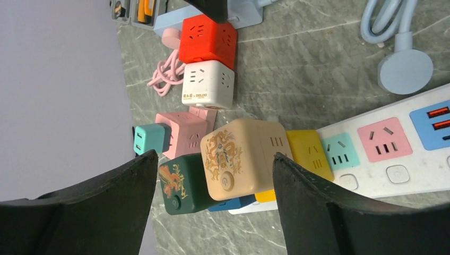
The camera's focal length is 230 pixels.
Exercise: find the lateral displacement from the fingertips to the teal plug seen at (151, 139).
Lining my fingers up with the teal plug seen at (151, 139) takes a sideways move of 0.096m left.

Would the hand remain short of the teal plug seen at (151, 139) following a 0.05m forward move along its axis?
Yes.

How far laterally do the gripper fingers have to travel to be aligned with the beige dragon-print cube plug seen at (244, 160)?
Measured left/right from the fingertips, the beige dragon-print cube plug seen at (244, 160) sits 0.020m right.

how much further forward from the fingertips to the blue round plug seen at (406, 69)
The forward offset of the blue round plug seen at (406, 69) from the gripper's fingertips along the gripper's pointing direction is 0.076m.

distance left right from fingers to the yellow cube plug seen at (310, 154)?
For the fingers to line up with the yellow cube plug seen at (310, 154), the hand should shift 0.089m right.

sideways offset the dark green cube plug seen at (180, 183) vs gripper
The left-right offset of the dark green cube plug seen at (180, 183) with respect to the end effector is 0.038m left.

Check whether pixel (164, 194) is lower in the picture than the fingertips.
Yes.

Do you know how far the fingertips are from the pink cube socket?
Straight-line range from the fingertips to the pink cube socket: 0.198m.

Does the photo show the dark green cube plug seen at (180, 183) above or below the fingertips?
The dark green cube plug seen at (180, 183) appears below the fingertips in the photo.

